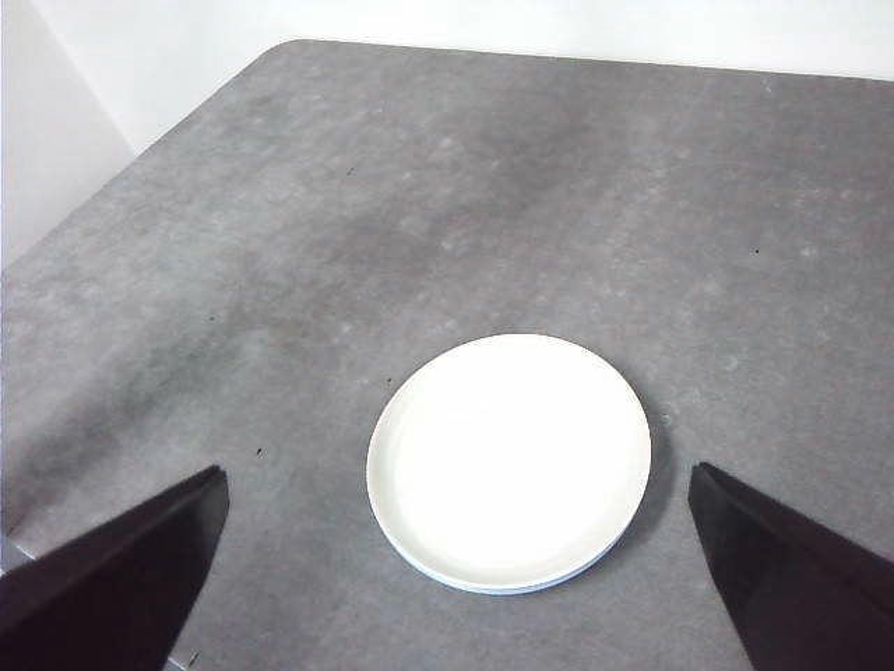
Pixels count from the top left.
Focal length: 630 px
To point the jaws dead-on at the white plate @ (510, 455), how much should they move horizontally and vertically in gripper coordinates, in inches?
Right 1.5 in; down 7.3 in
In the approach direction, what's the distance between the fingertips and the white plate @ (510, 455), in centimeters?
About 30.4 cm
